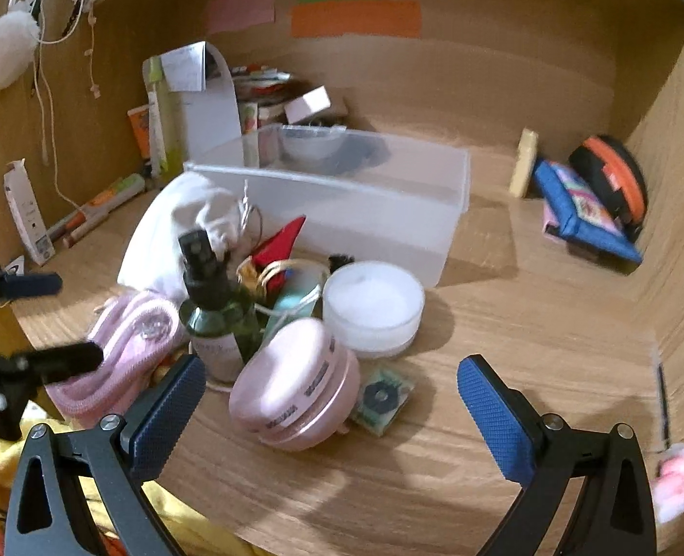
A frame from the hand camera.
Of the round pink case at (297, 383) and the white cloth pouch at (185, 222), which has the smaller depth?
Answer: Pretty sure it's the round pink case.
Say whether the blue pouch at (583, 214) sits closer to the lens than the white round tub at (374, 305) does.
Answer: No
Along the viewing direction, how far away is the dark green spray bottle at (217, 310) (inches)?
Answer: Maybe 5 inches.
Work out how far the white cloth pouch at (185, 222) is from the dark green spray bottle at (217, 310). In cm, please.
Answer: Close to 8 centimetres.
